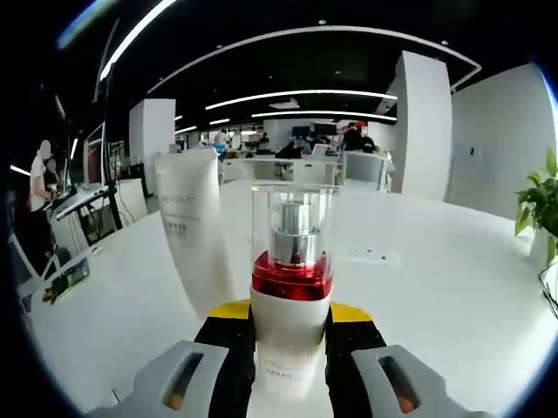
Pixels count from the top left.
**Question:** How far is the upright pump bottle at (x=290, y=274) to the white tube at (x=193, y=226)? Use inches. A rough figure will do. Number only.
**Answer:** 2

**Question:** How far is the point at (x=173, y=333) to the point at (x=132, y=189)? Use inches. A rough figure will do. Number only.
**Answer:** 75

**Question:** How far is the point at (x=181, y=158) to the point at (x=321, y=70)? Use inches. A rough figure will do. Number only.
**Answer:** 160

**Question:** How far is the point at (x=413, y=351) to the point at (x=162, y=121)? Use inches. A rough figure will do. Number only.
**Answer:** 199

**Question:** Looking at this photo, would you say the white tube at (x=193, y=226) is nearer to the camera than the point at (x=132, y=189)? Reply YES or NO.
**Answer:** YES

